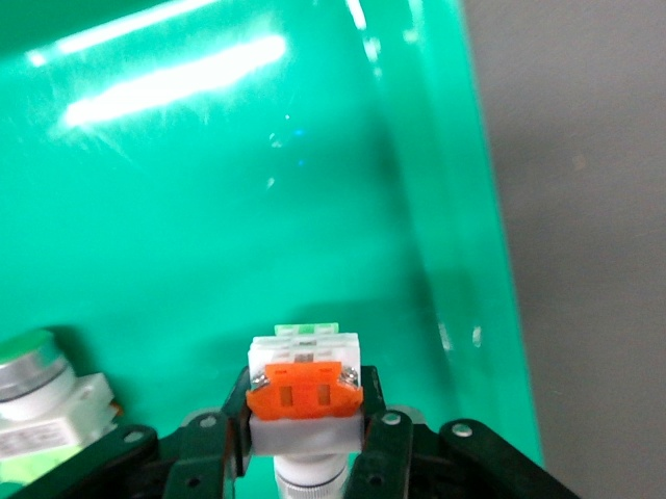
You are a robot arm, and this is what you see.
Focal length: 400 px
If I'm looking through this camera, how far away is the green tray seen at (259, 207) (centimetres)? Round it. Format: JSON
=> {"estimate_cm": 16}
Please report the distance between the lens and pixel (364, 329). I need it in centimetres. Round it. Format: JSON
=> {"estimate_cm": 18}
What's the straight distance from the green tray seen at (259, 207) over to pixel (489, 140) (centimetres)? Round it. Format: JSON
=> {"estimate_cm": 10}
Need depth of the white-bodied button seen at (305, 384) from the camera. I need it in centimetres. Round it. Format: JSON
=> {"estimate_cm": 13}
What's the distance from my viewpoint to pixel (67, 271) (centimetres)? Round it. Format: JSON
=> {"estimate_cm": 17}
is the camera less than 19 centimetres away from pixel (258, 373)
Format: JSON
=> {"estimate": true}
